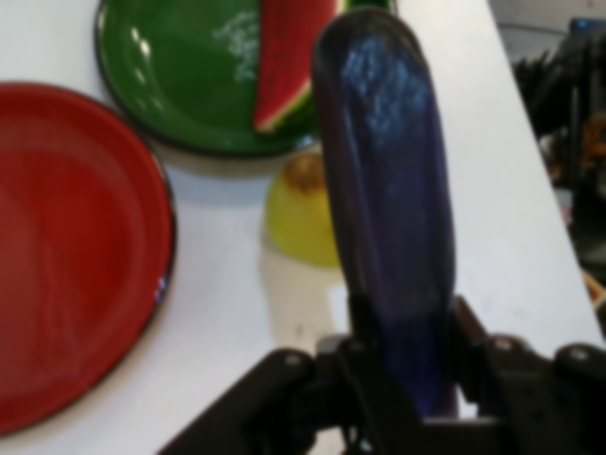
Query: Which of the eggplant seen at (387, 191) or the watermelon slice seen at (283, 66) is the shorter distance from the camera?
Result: The eggplant.
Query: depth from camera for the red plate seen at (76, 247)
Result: Approximately 39.3 cm.
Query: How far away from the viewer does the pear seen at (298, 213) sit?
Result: Approximately 33.2 cm.
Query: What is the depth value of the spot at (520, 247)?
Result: Approximately 39.6 cm.
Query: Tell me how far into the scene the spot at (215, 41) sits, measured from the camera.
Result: Approximately 45.0 cm.
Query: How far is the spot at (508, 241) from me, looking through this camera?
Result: Approximately 39.8 cm.
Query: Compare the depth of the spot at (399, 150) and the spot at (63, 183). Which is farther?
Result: The spot at (63, 183).
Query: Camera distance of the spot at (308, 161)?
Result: Approximately 31.8 cm.
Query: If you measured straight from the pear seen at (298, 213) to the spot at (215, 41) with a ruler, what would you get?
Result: Approximately 19.3 cm.
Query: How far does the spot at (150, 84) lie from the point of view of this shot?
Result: Approximately 43.1 cm.
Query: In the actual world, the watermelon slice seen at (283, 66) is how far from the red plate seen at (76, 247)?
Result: Approximately 19.2 cm.
